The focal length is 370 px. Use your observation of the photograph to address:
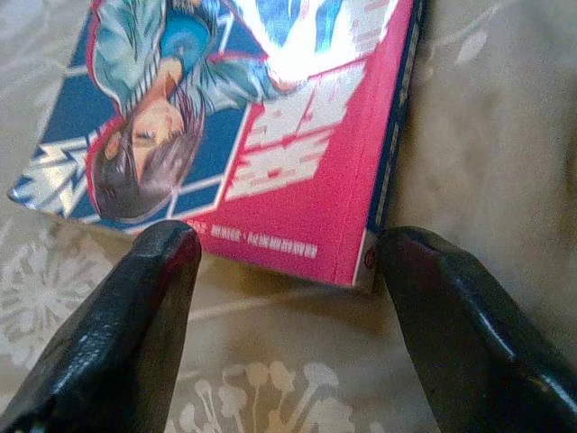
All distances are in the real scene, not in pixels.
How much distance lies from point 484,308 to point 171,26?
151 millimetres

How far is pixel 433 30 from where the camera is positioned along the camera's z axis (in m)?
0.116

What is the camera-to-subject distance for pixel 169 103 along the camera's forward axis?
0.139 meters

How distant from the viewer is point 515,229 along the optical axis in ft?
0.305

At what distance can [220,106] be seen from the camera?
5.12 inches

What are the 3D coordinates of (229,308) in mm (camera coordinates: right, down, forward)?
(-18, 32, 120)

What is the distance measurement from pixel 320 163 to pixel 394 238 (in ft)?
0.102

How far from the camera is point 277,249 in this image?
0.107 metres

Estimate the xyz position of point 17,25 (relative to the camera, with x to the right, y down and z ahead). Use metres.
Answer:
(-0.157, -0.111, 0.213)

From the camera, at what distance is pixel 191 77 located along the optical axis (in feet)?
0.454

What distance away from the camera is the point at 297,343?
109 millimetres

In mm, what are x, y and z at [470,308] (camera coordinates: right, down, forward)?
(33, 17, 63)

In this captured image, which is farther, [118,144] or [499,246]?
[118,144]

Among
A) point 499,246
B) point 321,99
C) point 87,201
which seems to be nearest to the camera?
point 499,246

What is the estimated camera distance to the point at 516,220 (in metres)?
0.094

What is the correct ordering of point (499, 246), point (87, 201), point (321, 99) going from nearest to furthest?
point (499, 246) < point (321, 99) < point (87, 201)

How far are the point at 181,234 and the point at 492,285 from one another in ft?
0.226

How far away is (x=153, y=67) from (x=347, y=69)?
8.2 centimetres

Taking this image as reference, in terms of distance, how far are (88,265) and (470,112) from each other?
0.150 m

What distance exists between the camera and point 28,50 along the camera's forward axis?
0.203 metres

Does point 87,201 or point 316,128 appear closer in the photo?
point 316,128

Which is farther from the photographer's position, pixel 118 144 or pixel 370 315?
pixel 118 144

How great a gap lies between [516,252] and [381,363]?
0.149ft
